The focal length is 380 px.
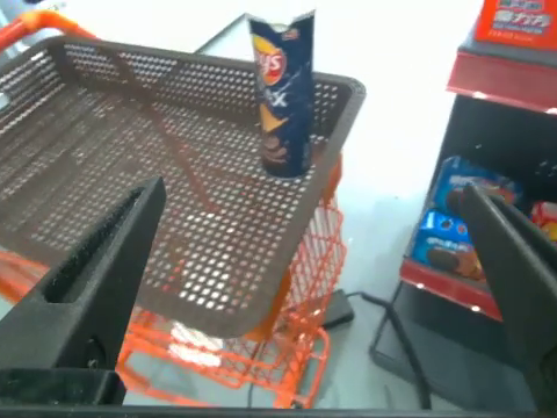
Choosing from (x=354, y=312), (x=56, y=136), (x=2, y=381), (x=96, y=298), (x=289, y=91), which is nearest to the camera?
(x=2, y=381)

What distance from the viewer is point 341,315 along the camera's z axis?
102.1 centimetres

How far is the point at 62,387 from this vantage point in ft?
0.21

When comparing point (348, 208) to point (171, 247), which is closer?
point (171, 247)

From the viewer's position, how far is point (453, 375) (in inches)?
32.94

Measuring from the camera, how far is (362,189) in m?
1.32

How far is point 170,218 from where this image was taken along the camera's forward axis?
42.4 cm

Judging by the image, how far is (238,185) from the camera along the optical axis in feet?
1.47

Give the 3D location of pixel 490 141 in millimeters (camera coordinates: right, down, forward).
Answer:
(348, -111, 622)

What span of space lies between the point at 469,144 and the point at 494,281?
2.020ft

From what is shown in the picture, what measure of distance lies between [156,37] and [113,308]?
75.06 inches

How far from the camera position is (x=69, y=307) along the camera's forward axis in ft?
0.26

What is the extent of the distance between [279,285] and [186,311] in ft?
0.25

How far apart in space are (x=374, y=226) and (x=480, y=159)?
23.16 inches

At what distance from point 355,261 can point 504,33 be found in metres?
0.83

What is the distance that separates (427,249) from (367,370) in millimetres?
440

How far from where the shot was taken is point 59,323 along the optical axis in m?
0.07

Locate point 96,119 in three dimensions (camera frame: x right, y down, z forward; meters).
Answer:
(-0.262, -0.130, 0.554)

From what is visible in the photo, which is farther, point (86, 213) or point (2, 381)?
point (86, 213)

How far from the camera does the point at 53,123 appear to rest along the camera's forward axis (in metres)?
0.55

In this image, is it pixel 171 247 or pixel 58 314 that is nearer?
pixel 58 314

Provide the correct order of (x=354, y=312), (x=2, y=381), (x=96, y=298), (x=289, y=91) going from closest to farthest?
(x=2, y=381), (x=96, y=298), (x=289, y=91), (x=354, y=312)

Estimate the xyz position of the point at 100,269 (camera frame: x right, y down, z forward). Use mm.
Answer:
(-41, 14, 89)
